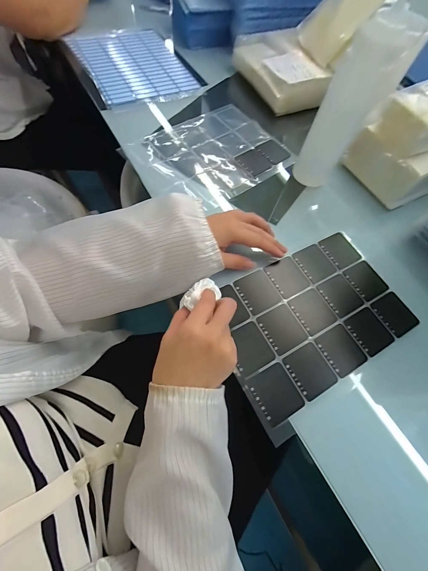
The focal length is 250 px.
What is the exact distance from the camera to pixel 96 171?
2.977 feet

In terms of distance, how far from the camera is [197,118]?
49.8cm

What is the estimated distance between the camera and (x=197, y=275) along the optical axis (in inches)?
12.64

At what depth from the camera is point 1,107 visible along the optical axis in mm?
641

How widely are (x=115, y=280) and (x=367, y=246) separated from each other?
502 mm

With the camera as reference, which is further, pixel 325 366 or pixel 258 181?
pixel 258 181

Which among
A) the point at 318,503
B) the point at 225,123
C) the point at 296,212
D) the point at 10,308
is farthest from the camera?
the point at 318,503

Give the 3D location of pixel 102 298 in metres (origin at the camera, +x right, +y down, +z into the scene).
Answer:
(-0.142, 0.016, 0.316)

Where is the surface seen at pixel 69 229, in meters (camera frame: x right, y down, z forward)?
(-0.192, -0.075, 0.330)

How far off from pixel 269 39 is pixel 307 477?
130.5cm

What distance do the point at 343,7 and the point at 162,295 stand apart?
608 mm

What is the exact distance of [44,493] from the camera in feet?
0.663

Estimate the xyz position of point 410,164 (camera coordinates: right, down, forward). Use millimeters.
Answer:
(296, -183, 376)

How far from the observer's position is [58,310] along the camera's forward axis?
31.0 centimetres

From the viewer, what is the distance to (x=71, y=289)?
1.008 feet

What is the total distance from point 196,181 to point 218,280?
190 millimetres

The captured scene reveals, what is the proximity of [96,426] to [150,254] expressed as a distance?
0.730 ft

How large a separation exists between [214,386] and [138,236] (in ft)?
0.642

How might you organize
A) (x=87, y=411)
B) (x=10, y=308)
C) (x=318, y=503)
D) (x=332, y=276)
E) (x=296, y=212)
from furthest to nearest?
(x=318, y=503) → (x=296, y=212) → (x=332, y=276) → (x=87, y=411) → (x=10, y=308)

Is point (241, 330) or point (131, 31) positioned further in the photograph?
point (131, 31)

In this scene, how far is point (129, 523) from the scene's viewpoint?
22.4 centimetres

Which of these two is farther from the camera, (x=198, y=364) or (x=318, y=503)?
(x=318, y=503)

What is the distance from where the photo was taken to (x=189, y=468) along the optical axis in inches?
8.84
